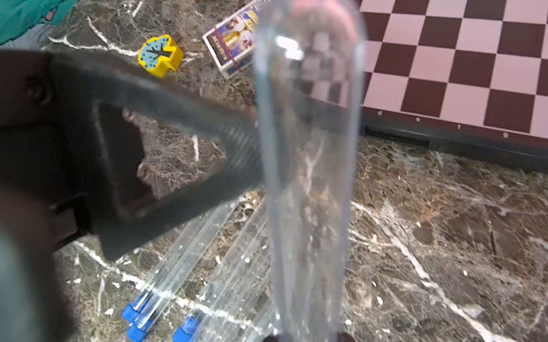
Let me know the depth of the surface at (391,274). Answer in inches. Around 10.4 inches.
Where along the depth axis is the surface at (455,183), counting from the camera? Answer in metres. Roughly 0.269 metres from the viewpoint.
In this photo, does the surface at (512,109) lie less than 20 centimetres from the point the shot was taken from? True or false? false
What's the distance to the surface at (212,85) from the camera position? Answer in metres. The surface at (212,85) sits about 0.396 metres away.
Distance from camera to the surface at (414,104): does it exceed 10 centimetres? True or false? true
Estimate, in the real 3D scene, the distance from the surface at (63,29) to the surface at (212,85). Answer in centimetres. The distance is about 30.3 centimetres.
